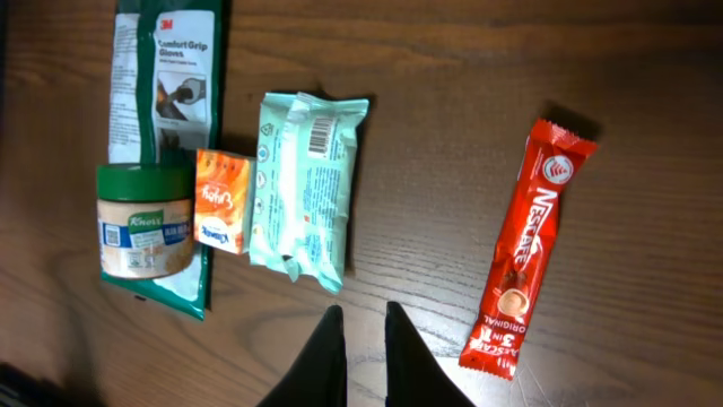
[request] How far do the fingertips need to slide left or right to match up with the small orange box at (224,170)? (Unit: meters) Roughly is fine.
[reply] 0.10 left
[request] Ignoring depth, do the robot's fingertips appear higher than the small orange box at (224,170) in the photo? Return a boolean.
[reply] False
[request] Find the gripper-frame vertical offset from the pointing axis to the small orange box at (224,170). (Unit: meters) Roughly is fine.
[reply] 0.02 down
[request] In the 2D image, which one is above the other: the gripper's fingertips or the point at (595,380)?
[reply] The gripper's fingertips
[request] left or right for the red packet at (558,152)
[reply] right
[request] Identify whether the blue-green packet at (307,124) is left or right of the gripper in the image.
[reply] left
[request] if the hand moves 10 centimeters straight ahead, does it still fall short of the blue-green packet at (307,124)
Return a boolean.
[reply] True
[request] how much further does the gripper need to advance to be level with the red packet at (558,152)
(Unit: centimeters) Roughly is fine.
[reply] 11
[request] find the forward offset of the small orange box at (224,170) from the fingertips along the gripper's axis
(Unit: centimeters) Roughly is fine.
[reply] 19
